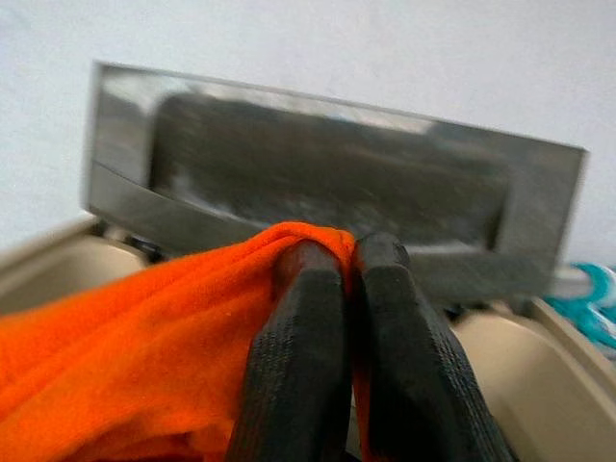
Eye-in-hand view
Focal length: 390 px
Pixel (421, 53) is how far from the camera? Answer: Approximately 46.8 centimeters.
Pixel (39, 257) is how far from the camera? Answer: Approximately 29.5 centimeters.
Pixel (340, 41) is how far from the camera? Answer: Approximately 47.0 centimeters.
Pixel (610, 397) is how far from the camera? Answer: Approximately 26.7 centimeters.
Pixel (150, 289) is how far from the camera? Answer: Approximately 9.5 centimeters.
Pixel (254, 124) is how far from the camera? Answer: Approximately 31.8 centimeters.
